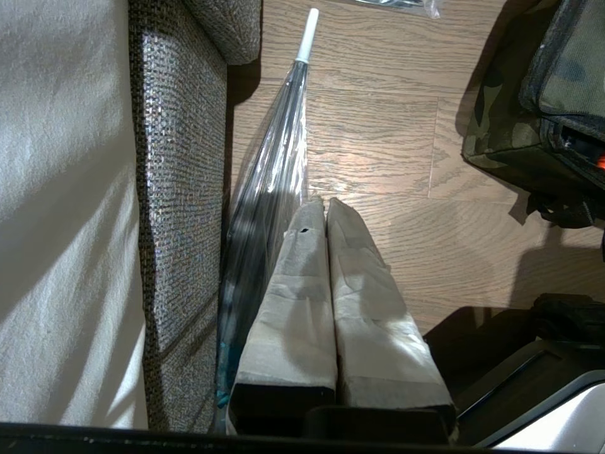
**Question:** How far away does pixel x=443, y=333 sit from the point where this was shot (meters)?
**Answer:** About 0.579 meters

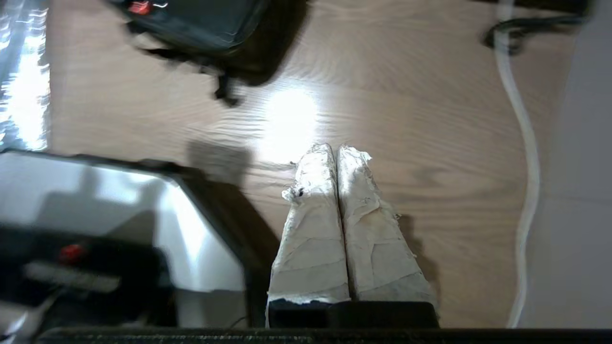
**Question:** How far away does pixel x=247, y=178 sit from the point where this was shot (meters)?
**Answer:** About 0.647 meters

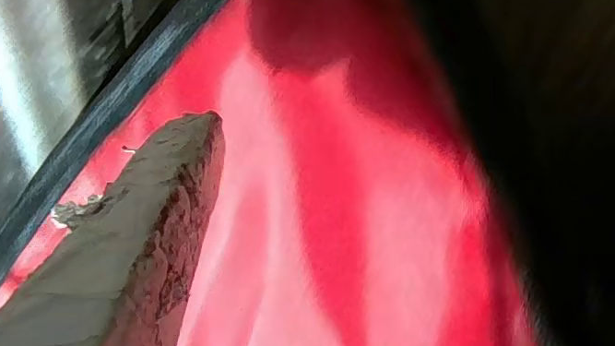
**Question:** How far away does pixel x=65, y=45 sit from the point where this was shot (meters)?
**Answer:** About 0.216 meters

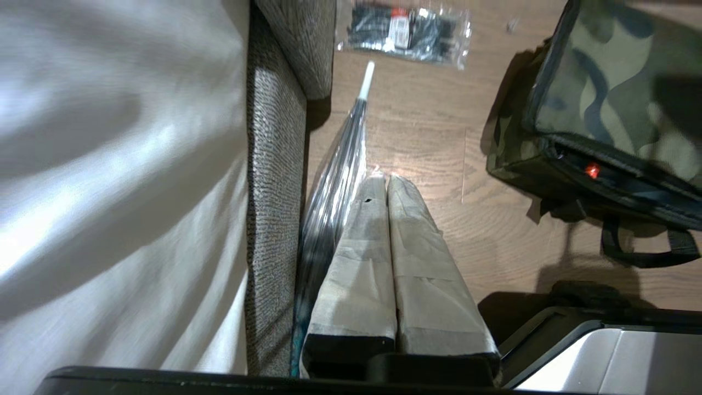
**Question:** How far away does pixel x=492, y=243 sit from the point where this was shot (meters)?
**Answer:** About 0.603 meters

